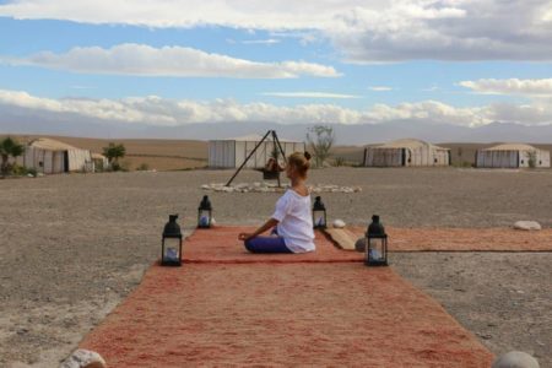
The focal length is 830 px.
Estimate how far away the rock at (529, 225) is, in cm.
1167.2
